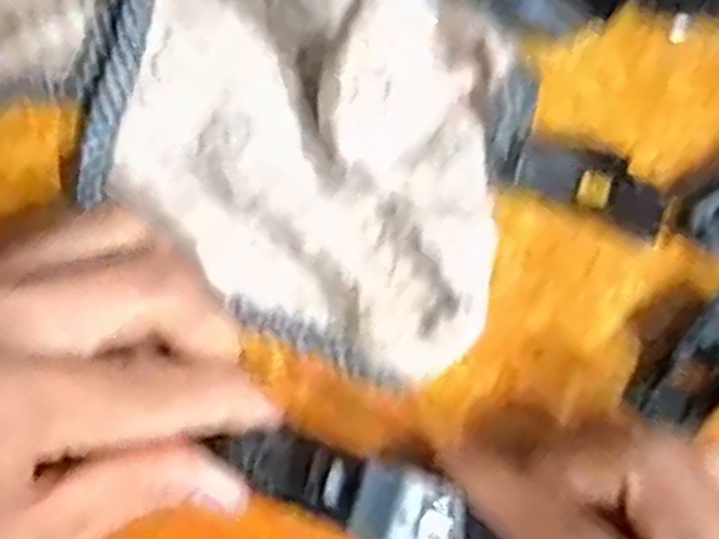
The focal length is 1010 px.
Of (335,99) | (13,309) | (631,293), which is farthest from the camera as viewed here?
(631,293)

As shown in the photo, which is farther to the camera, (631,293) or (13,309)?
(631,293)

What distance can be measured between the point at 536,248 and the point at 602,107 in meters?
0.045

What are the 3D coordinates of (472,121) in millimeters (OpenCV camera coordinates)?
(29, -38, 259)

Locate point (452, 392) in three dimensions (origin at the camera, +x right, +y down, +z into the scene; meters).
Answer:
(0.023, 0.031, 0.258)

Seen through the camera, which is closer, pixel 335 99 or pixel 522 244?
pixel 335 99

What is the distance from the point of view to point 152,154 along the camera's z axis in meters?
0.259

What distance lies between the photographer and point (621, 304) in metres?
0.268

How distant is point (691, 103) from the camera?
0.281 metres

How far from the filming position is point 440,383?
259 mm

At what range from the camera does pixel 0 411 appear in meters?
0.191

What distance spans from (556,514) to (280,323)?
3.27 inches

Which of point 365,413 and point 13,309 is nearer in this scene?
point 13,309

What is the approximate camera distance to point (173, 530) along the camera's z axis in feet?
0.815

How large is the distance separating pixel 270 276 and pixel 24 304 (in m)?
0.071

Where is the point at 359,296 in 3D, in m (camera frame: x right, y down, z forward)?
(0.000, 0.007, 0.247)

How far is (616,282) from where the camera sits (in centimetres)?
26.9

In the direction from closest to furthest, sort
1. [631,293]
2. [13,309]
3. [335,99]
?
[13,309] < [335,99] < [631,293]

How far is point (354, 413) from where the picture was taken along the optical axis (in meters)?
0.258

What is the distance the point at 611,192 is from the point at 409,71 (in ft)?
0.219

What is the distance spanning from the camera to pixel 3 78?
0.251 m

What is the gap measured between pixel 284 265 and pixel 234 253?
0.046 ft

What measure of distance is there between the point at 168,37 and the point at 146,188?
4.0 cm
